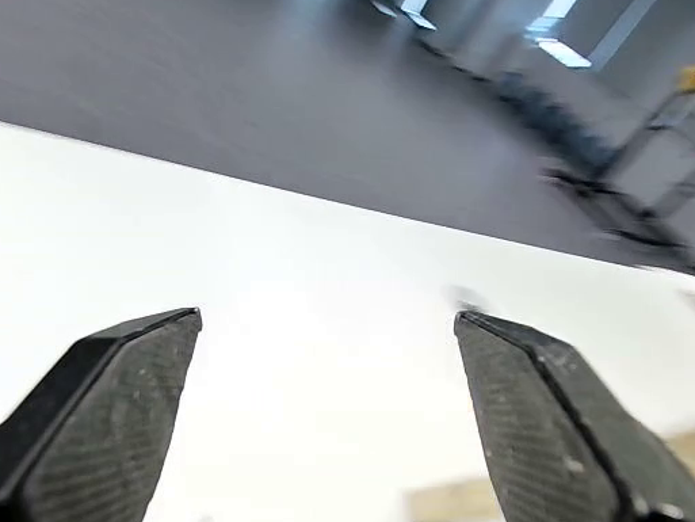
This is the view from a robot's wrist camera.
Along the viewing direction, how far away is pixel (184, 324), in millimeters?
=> 90 mm
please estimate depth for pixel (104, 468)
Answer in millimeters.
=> 59 mm
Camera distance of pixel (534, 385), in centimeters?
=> 6.4 cm
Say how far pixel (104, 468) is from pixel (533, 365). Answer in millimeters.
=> 69 mm
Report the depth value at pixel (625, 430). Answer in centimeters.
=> 5.4 cm
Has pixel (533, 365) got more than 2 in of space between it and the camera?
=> yep
